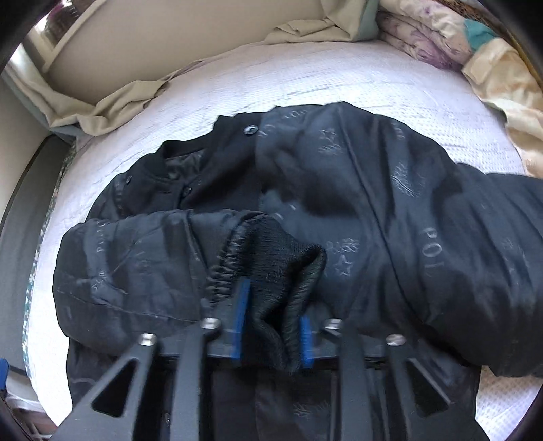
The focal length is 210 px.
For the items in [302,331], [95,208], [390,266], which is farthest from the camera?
[95,208]

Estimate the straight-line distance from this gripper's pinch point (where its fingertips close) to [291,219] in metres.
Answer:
0.057

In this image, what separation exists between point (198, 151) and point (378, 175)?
227 millimetres

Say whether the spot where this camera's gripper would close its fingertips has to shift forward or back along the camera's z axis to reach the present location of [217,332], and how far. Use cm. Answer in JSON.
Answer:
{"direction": "back", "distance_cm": 5.6}

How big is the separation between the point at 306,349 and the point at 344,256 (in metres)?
0.070

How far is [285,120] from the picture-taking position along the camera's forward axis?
0.592 feet

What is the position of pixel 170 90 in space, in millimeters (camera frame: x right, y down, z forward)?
(-294, -422, 468)

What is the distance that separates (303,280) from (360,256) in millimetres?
40

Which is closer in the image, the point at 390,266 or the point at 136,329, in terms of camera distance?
the point at 390,266

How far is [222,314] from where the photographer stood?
85 mm

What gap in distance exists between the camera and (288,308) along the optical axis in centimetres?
10.2

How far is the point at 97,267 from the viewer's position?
0.590 ft

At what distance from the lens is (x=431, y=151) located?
129 millimetres

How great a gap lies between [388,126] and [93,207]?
41.6 cm

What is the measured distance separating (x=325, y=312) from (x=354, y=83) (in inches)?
12.61

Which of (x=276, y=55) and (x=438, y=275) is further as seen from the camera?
(x=276, y=55)

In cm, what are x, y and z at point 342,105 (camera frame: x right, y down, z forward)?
(7.0, -12.0, 16.3)

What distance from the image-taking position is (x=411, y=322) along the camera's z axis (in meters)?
0.093

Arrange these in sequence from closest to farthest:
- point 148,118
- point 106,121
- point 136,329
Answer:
point 136,329 → point 148,118 → point 106,121

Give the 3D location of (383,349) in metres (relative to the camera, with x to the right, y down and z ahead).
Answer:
(0.044, 0.045, 0.062)

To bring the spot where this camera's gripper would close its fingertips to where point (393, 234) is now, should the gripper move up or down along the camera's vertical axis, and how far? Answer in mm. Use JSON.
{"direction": "up", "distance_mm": 35}

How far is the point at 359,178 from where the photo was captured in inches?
5.33

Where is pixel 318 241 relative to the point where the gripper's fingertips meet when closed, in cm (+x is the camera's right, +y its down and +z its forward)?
(3.2, -3.0, 1.0)

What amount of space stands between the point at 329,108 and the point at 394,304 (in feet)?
0.558

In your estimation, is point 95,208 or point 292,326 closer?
point 292,326

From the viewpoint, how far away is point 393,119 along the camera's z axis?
15.4 centimetres

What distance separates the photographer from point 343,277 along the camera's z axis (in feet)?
0.389
